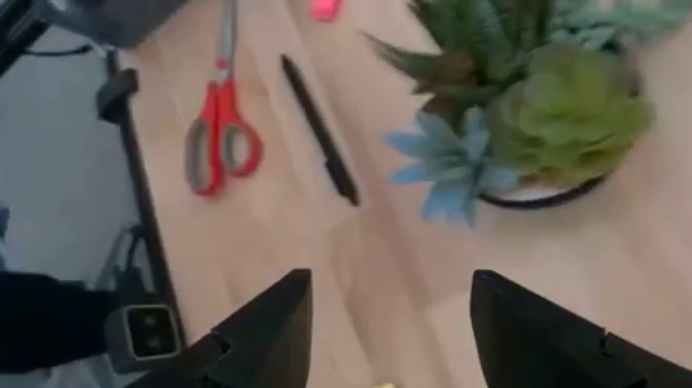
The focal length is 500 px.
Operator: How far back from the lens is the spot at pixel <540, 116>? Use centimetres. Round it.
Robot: 23 cm
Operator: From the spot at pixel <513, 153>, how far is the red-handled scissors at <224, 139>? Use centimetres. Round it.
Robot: 26 cm
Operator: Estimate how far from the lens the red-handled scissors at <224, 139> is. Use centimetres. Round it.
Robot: 42 cm
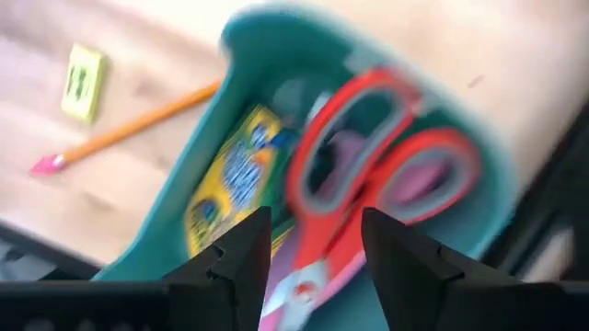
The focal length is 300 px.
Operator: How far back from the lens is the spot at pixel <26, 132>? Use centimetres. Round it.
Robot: 23 cm
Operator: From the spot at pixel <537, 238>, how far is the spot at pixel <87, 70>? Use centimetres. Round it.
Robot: 33 cm
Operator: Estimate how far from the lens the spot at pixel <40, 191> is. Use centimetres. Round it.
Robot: 24 cm
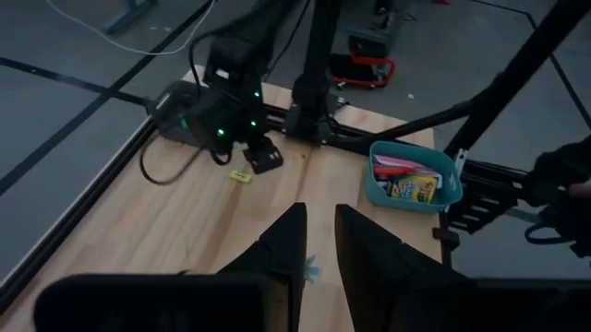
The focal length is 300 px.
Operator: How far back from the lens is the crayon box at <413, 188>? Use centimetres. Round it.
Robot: 67 cm
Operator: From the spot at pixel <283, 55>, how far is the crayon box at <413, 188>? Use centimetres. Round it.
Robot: 225 cm
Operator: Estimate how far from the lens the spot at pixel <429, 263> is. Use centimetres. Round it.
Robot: 6 cm
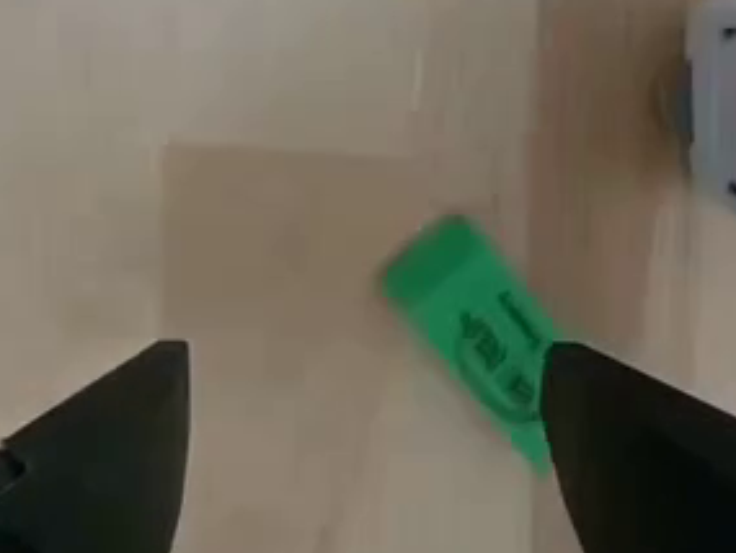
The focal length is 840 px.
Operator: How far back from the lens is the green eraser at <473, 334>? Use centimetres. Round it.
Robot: 16 cm
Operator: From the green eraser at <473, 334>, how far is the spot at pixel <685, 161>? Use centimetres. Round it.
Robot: 5 cm
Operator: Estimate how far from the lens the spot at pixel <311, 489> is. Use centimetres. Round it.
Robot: 17 cm
